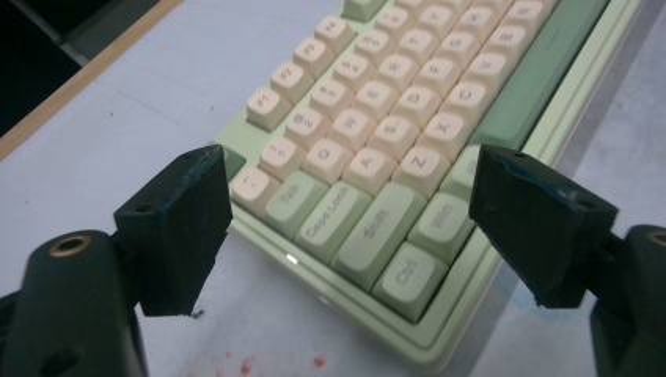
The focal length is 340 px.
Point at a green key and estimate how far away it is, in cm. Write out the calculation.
Pixel: (366, 252)
Edge pixels: (349, 277), (408, 188)
Apparent size = √((408 - 349)² + (277 - 188)²) = 107 px
Physical size ≈ 3.9 cm
Depth = focal length · physical size / apparent size = 340 · 3.9 / 107 = 12.4 cm
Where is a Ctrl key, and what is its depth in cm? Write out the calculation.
Pixel: (407, 283)
Edge pixels: (392, 308), (427, 254)
Apparent size = √((427 - 392)² + (308 - 254)²) = 64 px
Physical size ≈ 2.1 cm
Depth = focal length · physical size / apparent size = 340 · 2.1 / 64 = 11.2 cm
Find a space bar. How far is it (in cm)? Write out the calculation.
Pixel: (508, 123)
Edge pixels: (522, 61), (557, 84)
Apparent size = √((557 - 522)² + (84 - 61)²) = 42 px
Physical size ≈ 1.7 cm
Depth = focal length · physical size / apparent size = 340 · 1.7 / 42 = 13.8 cm
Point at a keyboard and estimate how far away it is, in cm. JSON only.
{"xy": [417, 80], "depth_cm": 15.6}
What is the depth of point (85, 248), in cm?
6.8
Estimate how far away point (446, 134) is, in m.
0.134
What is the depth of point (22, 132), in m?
0.344
